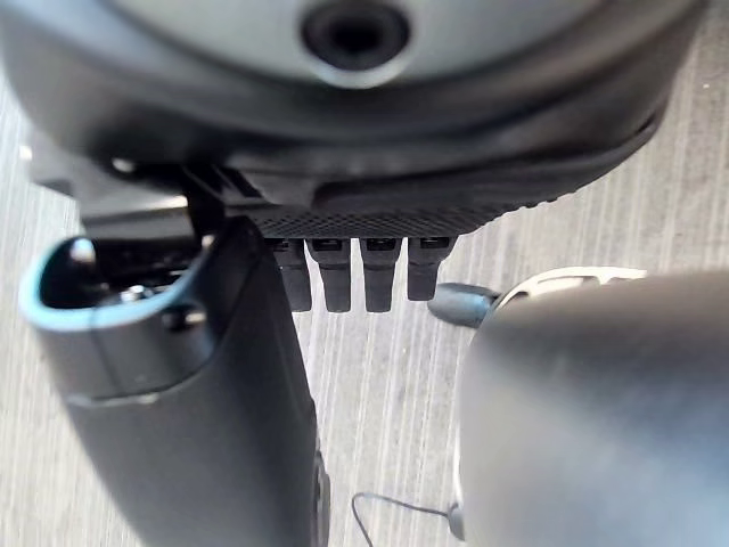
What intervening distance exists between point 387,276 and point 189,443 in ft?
0.388

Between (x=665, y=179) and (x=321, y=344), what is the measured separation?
559mm

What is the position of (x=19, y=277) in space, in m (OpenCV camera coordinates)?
(-0.774, -0.018, 0.769)

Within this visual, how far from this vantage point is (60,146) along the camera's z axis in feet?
0.153

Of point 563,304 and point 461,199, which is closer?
point 461,199

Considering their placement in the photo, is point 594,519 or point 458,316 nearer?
point 594,519

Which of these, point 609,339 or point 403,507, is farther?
point 403,507

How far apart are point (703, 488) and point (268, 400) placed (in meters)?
0.087

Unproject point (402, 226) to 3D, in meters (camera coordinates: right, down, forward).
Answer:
(0.010, -0.015, 0.089)

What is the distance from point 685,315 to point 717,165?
1.801 ft

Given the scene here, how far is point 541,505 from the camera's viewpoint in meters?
0.101

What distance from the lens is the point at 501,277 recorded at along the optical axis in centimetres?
52.2

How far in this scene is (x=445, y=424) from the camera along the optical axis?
54.1cm

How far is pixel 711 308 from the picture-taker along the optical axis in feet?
0.304

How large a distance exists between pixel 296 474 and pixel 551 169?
0.251 feet

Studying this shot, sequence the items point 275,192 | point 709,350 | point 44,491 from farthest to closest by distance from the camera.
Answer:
1. point 44,491
2. point 709,350
3. point 275,192

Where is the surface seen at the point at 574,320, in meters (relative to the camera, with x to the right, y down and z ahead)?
(0.079, 0.013, 0.129)

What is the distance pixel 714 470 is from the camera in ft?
0.220

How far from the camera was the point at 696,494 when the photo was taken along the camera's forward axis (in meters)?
0.068

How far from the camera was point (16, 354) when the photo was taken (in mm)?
775

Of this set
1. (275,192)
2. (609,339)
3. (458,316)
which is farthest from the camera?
(458,316)

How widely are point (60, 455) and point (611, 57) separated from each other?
3.473ft

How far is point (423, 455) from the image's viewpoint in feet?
1.801
